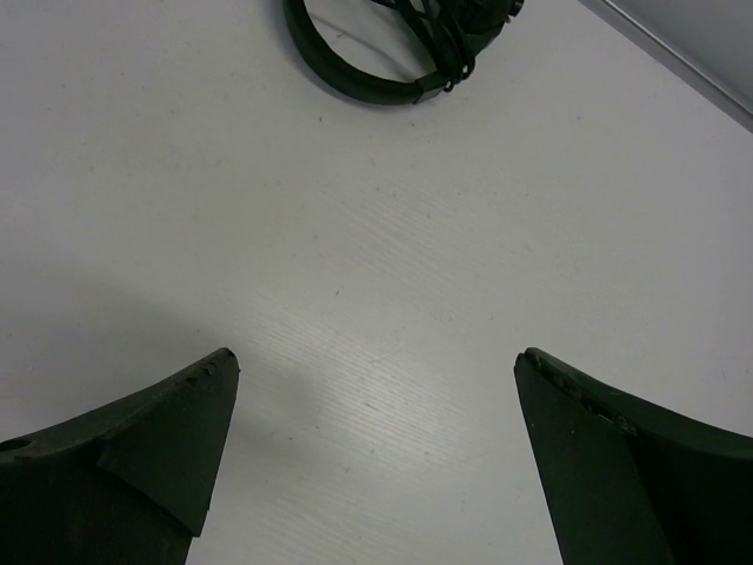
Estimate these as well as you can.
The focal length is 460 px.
Q: How far would the fingers have to move in a straight line to touch the headphones (centimetres)?
A: Roughly 27.1 centimetres
